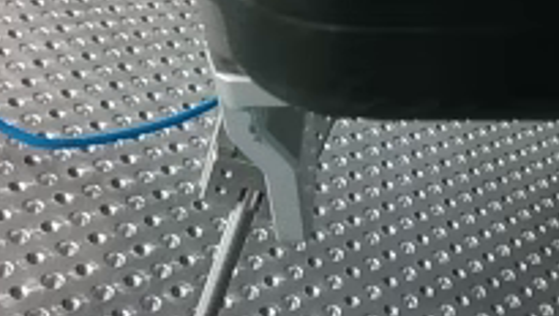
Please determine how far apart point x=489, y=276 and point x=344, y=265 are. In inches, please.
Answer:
Around 3.4 in, point to point.
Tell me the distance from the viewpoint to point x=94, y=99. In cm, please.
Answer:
About 46.7 cm.
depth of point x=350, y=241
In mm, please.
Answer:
About 435 mm from the camera.
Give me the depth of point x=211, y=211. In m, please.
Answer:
Its depth is about 0.423 m.
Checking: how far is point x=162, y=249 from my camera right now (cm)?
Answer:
It's roughly 39.3 cm from the lens.
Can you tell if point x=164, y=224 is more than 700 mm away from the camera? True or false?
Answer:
false
